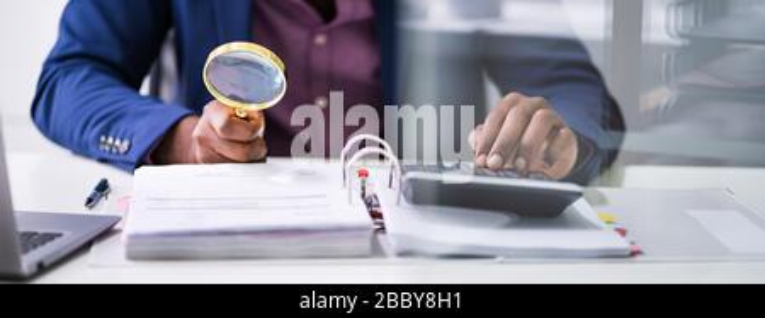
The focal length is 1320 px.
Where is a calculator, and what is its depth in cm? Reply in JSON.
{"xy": [487, 189], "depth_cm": 125.4}
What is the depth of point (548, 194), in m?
1.25
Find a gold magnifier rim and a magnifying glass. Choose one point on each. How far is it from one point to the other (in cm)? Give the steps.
Gold magnifier rim: pixel (257, 53), depth ≈ 132.1 cm
Magnifying glass: pixel (245, 77), depth ≈ 132.0 cm
Offset in the image plane ≈ 2.7 cm
Depth offset = 132.1 − 132.0 = 0.1 cm
Straight-line distance = √(offset in the image plane² + depth offset²) = √(2.7² + 0.1²) = 2.7 cm
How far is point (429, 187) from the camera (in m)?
1.28
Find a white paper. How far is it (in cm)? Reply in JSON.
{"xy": [243, 211], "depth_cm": 123.6}
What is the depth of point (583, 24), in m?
1.77
